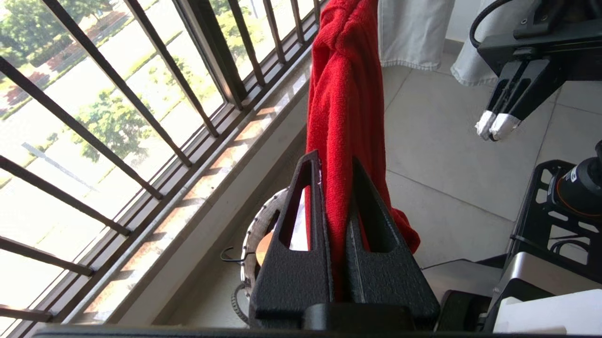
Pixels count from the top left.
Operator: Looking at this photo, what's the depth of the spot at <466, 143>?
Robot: Looks like 1214 mm.
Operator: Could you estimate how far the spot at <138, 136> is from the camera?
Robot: 794 mm.
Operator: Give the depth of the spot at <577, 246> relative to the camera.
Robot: Depth: 560 mm.
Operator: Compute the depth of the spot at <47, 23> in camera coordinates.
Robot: The depth is 546 mm.
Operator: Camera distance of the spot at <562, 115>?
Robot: Somewhere near 1207 mm.
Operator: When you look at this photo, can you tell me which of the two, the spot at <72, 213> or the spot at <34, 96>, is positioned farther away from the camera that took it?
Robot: The spot at <72, 213> is farther.
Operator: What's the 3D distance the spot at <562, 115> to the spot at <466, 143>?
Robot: Close to 396 mm.
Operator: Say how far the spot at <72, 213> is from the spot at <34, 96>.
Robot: Estimated: 290 mm.
